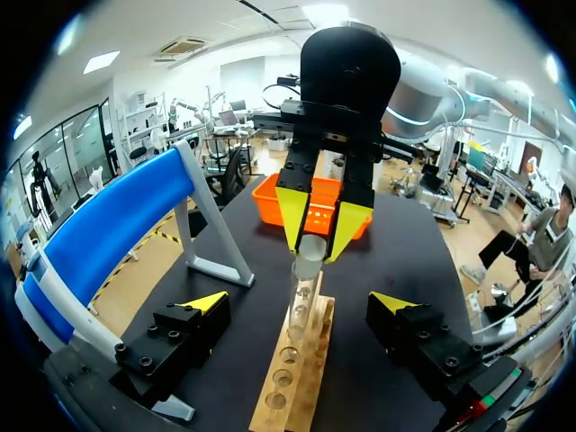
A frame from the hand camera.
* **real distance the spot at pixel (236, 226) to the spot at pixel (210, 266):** 15.7 centimeters
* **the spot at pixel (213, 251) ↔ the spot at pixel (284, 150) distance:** 355.9 centimeters
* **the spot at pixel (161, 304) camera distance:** 29.4 centimeters
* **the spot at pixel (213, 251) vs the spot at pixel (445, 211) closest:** The spot at pixel (213, 251)
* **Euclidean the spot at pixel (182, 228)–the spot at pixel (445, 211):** 242.9 centimeters
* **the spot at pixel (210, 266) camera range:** 36.7 centimeters
